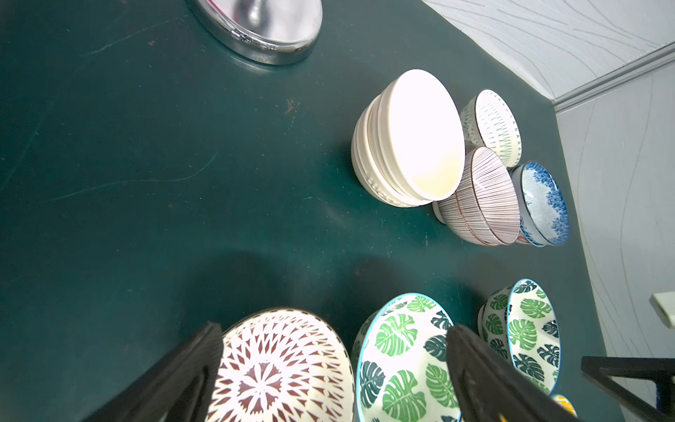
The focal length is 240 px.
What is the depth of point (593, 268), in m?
0.541
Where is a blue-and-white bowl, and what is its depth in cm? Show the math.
Location: (545, 222)
Opposite edges: (537, 163), (543, 245)
Apparent size = sqrt((543 - 537)^2 + (245 - 163)^2) = 82 px
True size: about 11.7 cm
Depth = focal length * true size / apparent size = 240 * 11.7 / 82 = 34.2 cm
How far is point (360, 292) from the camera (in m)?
0.246
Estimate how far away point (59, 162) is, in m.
0.158
